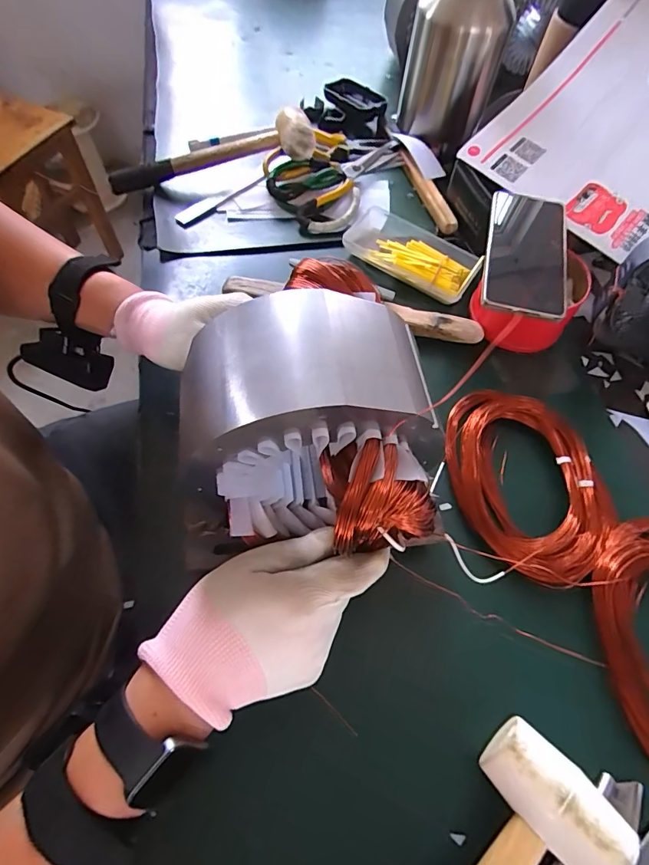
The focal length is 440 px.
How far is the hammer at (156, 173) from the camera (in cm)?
55.2
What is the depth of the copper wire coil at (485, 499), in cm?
38.7
